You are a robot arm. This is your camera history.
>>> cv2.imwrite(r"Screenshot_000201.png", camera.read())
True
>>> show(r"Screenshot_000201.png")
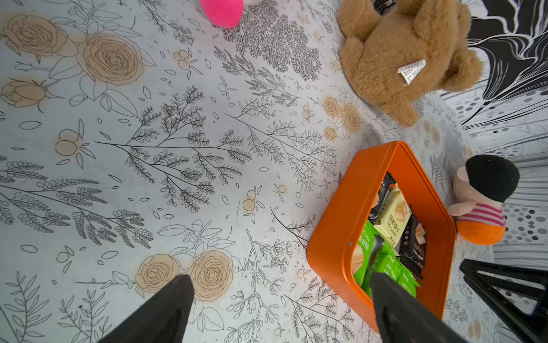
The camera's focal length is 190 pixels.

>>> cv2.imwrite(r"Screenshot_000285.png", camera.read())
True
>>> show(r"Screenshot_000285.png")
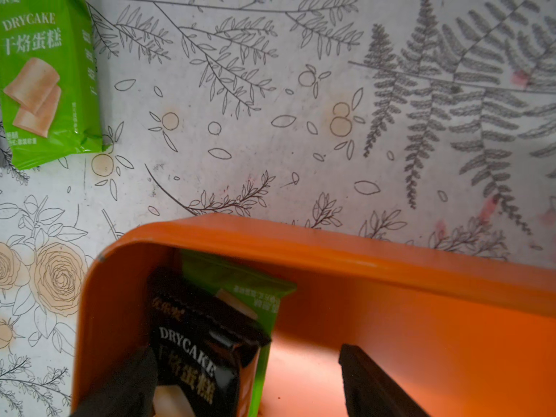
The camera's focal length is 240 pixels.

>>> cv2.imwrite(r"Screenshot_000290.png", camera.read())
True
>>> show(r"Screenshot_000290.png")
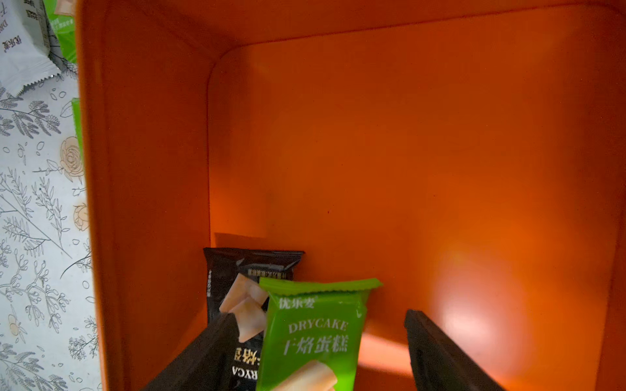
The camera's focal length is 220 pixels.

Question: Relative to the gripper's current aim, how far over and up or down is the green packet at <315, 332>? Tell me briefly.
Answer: It needs 0.0 cm left and 0.2 cm down.

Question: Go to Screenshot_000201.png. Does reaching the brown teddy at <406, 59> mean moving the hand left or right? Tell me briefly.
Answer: For the brown teddy at <406, 59>, it's right.

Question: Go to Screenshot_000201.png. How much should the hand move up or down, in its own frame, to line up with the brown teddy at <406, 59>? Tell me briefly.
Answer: Move 9.7 cm up.

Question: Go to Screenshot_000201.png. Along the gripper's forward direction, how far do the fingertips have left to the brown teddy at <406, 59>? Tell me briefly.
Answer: I'd say 20.8 cm.

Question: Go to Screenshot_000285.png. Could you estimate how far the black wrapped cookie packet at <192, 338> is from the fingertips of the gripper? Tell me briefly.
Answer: approx 2.2 cm

